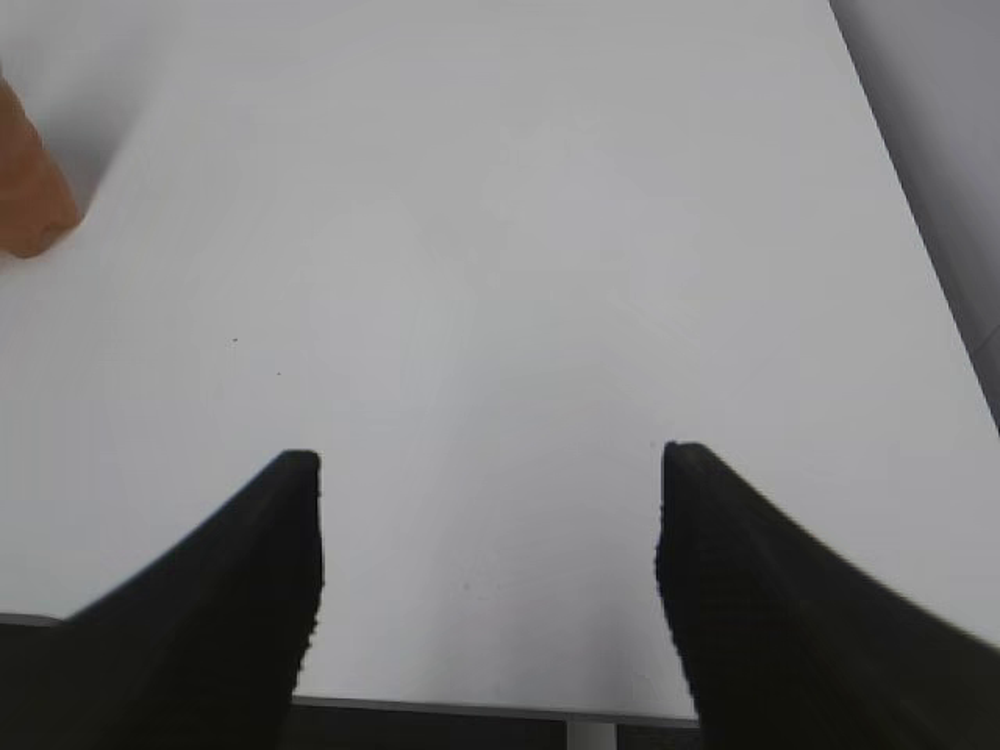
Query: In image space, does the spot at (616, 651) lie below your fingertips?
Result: Yes
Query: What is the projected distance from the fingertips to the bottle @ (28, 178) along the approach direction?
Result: 30.0 centimeters
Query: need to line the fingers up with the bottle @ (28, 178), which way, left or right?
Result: Left
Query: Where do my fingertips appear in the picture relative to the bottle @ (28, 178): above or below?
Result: Below
